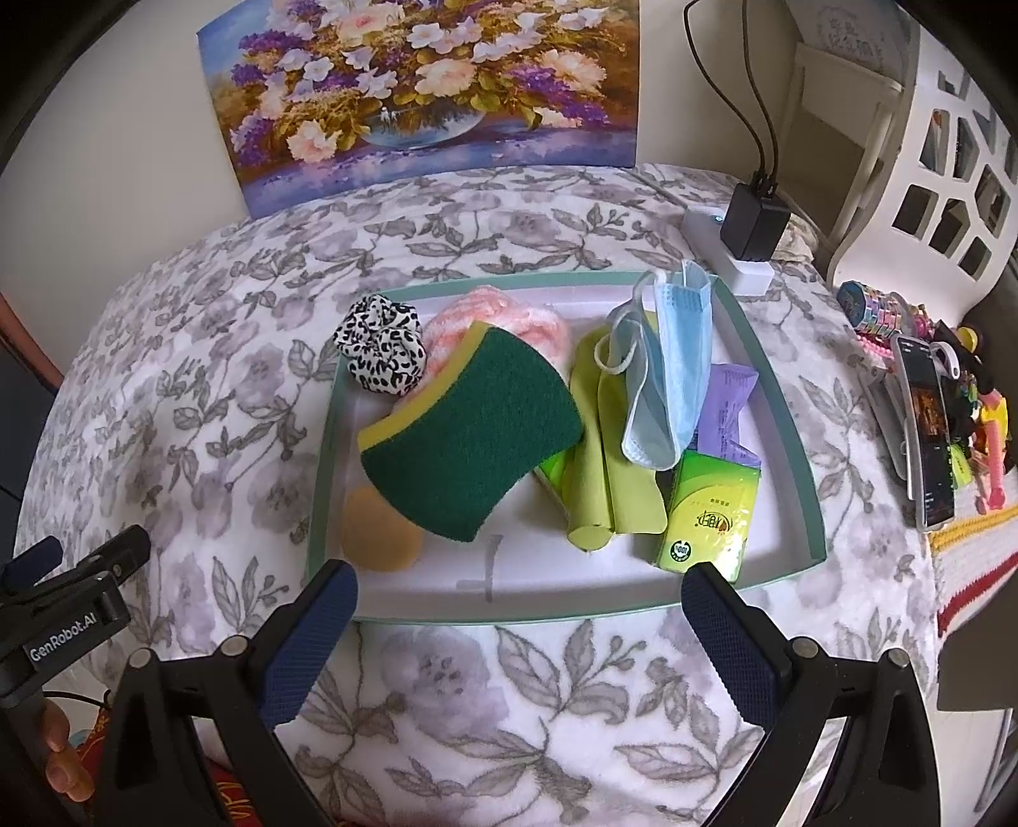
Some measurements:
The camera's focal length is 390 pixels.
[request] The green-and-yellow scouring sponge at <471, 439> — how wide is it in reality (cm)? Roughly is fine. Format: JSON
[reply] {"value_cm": 6}
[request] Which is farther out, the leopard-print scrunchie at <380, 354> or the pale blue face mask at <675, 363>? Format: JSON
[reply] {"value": "leopard-print scrunchie"}
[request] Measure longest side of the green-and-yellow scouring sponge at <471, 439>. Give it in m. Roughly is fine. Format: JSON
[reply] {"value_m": 0.10}
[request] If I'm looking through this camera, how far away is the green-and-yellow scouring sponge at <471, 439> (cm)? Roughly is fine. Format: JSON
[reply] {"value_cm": 17}
